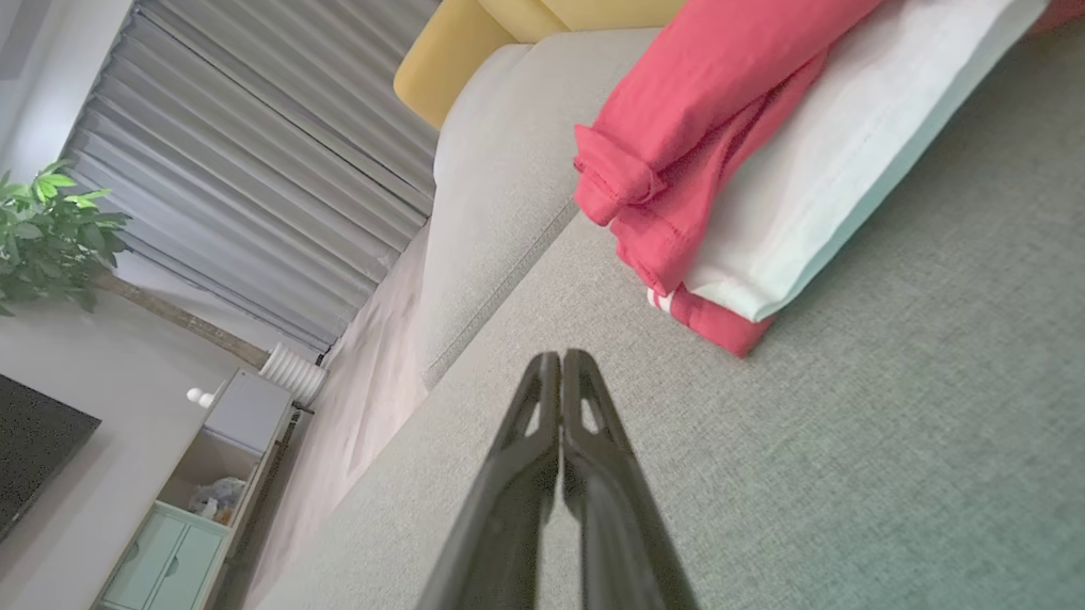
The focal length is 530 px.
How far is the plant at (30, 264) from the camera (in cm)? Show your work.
Actual size ≈ 77.4 cm
Edge pixels: (2, 315), (75, 186)
Size in pixels = √((75 − 2)² + (315 − 186)²) = 148 px
Depth = focal length × actual size ÷ size in pixels = 530 × 77.4 ÷ 148 = 277.2 cm
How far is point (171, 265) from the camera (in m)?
3.581
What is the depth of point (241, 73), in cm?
313.0
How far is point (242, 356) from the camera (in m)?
3.221
